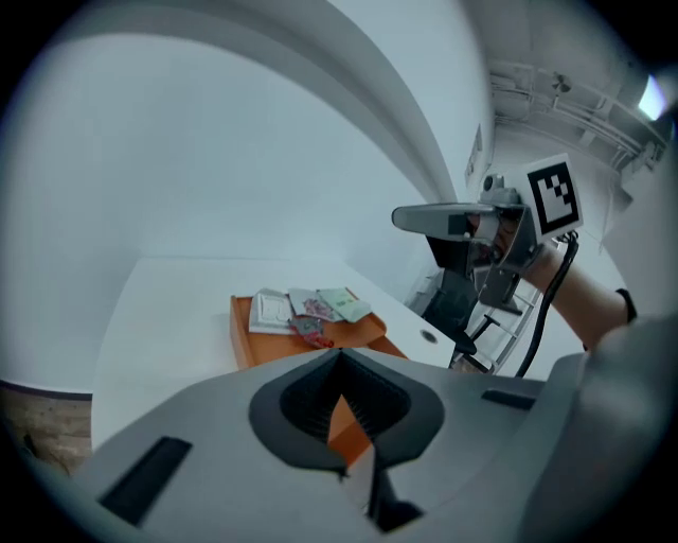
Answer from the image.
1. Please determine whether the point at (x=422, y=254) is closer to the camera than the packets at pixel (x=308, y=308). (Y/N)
N
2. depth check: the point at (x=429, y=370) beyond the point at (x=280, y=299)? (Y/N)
N
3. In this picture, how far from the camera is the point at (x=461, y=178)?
101.8 centimetres
